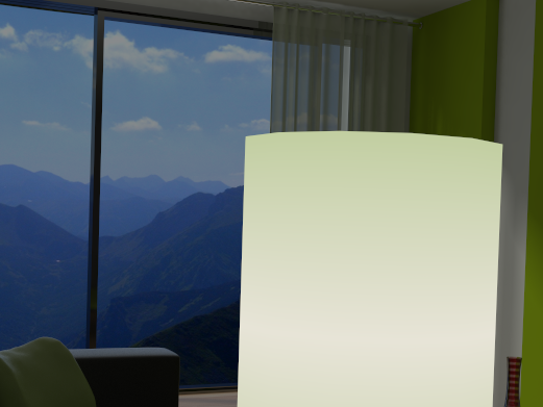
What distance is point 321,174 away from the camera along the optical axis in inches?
34.9

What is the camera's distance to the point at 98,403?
3.47 metres

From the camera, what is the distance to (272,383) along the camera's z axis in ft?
2.98

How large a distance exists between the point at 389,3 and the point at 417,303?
560 cm

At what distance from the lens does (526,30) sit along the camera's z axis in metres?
5.65

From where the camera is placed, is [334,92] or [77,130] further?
[77,130]

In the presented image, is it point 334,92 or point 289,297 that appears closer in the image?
point 289,297

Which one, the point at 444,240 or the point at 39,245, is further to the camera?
the point at 39,245

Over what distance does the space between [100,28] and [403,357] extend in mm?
5286

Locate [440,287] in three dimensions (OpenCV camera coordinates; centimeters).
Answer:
(16, 8, 88)

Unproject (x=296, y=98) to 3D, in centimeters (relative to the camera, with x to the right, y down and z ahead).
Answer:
(17, -70, 622)

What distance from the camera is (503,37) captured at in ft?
19.2

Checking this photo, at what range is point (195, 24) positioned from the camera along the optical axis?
611cm

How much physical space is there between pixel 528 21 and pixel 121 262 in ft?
24.8

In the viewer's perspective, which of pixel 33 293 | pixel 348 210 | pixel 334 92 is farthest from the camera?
pixel 33 293

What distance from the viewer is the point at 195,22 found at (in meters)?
6.11

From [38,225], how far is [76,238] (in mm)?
501

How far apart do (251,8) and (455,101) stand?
1492mm

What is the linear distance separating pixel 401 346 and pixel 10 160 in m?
11.3

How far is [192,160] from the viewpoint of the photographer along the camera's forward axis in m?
12.2

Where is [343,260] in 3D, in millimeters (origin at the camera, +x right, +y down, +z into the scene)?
(68, 54, 874)

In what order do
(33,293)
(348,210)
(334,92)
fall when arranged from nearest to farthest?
(348,210) < (334,92) < (33,293)

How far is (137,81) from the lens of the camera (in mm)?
12138
